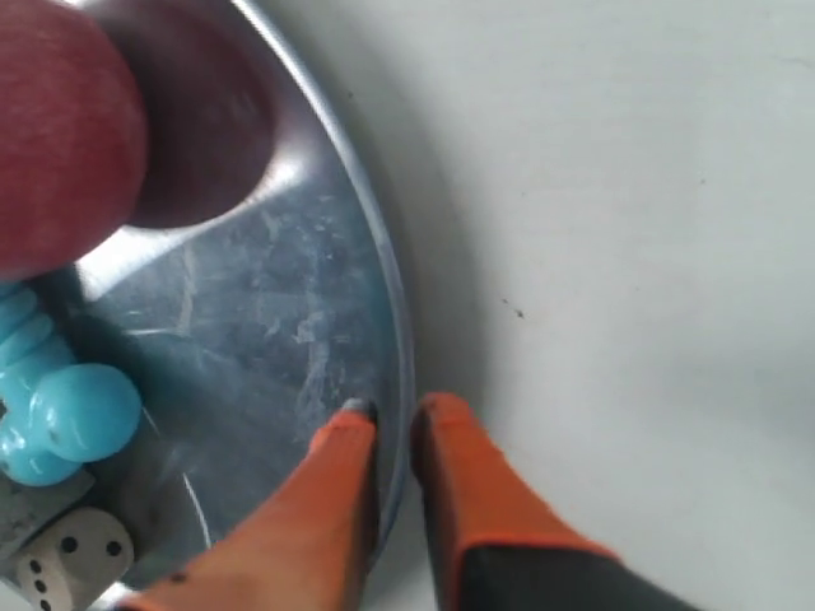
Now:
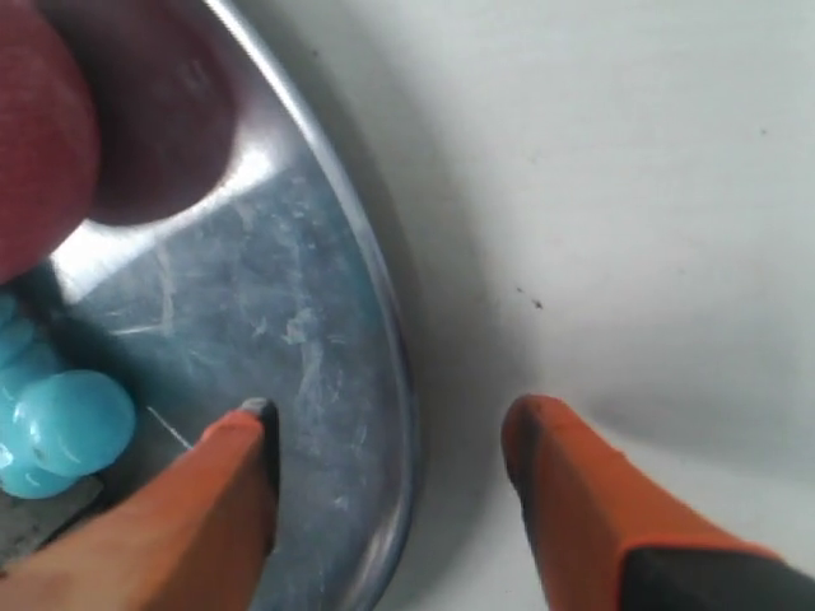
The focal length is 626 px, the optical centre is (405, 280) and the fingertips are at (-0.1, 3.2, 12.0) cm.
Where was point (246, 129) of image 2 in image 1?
[282, 149]
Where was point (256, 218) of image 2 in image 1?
[282, 229]
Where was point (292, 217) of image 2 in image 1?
[314, 229]
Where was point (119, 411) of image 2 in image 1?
[129, 403]
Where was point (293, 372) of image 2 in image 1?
[299, 369]
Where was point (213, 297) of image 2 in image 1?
[232, 299]
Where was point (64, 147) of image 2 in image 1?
[125, 156]
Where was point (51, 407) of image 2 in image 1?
[69, 395]
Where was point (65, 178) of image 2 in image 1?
[120, 186]
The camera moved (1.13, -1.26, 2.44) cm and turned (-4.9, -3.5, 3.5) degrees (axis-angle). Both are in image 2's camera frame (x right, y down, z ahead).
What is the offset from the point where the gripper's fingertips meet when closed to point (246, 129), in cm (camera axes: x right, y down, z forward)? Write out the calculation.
Match in image 1: (282, 149)
Lens distortion: small
Without the rotation = (282, 149) rotated by (4.9, 3.5, -3.5) degrees = (310, 100)
Disparity in x = 310 - 246 = 64 px
Pixels from centre = 310 - 405 = -95 px
Depth = (focal length * move right - pixels from centre * move ahead) / disparity = (626 * 1.13 - (-95) * 2.44) / 64 = (707.38 - (-231.8)) / 64 = 939.18 / 64 = 14.7 cm
Right of the camera = (x - centre x) * depth / focal length = (246 - 405) * 14.7 / 626 = -3.7 cm
Down from the camera = (y - centre y) * depth / focal length = (129 - 280) * 14.7 / 626 = -3.5 cm
From the fingertips = (right, down, depth) - fingertips = (-3.7, -3.5, 14.7) - (-0.1, 3.2, 12.0) = (-3.6, -6.7, 2.7) cm
Between the fingers? no
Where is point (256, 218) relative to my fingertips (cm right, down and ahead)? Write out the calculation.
Match in image 1: (282, 229)
Lens distortion: small
Without the rotation = (282, 229) rotated by (4.9, 3.5, -3.5) degrees = (316, 182)
Disparity in x = 316 - 256 = 60 px
Pixels from centre = 316 - 405 = -89 px
Depth = (focal length * move right - pixels from centre * move ahead) / disparity = (626 * 1.13 - (-89) * 2.44) / 60 = (707.38 - (-217.16)) / 60 = 924.54 / 60 = 15.4 cm
Right of the camera = (x - centre x) * depth / focal length = (256 - 405) * 15.4 / 626 = -3.7 cm
Down from the camera = (y - centre y) * depth / focal length = (218 - 280) * 15.4 / 626 = -1.5 cm
From the fingertips = (right, down, depth) - fingertips = (-3.7, -1.5, 15.4) - (-0.1, 3.2, 12.0) = (-3.6, -4.7, 3.4) cm
Between the fingers? no
